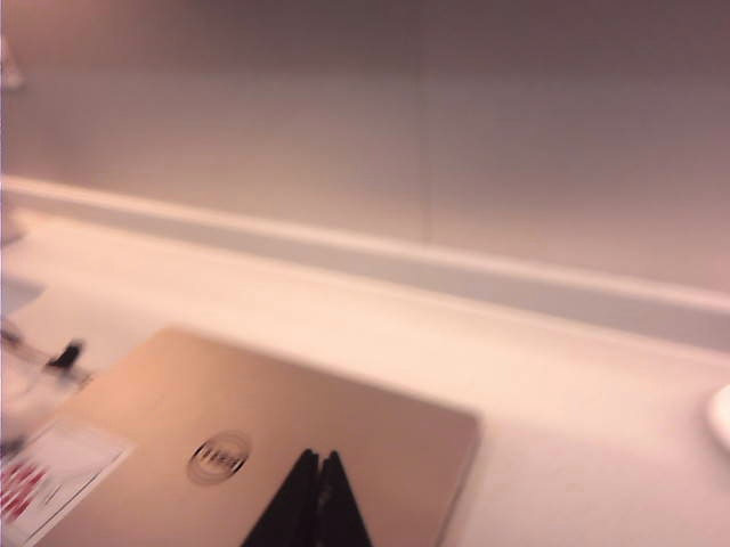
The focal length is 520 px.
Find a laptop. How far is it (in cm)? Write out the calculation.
Location: (219, 418)
Edges: (123, 437), (477, 437)
Span in pixels = 477 - 123 = 354 px
True span: about 26.5 cm
Depth = focal length * true span / span in pixels = 520 * 26.5 / 354 = 38.9 cm
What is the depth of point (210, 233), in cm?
67.9
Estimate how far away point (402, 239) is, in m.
0.56
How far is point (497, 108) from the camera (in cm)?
44.5
